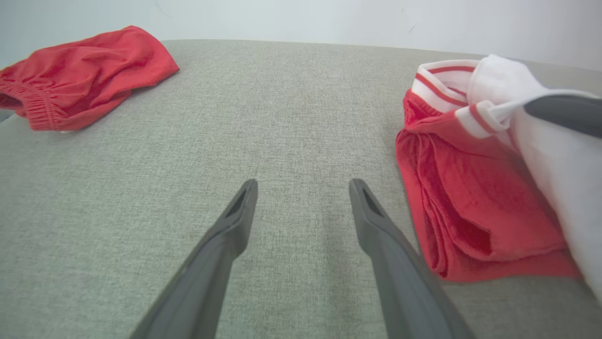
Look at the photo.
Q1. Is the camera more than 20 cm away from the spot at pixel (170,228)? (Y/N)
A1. N.

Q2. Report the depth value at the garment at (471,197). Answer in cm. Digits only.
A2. 13.3

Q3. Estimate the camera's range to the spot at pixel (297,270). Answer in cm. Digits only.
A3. 13.3

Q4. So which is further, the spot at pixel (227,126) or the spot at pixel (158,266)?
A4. spot at pixel (227,126)

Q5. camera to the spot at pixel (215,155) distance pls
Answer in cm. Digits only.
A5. 17.9

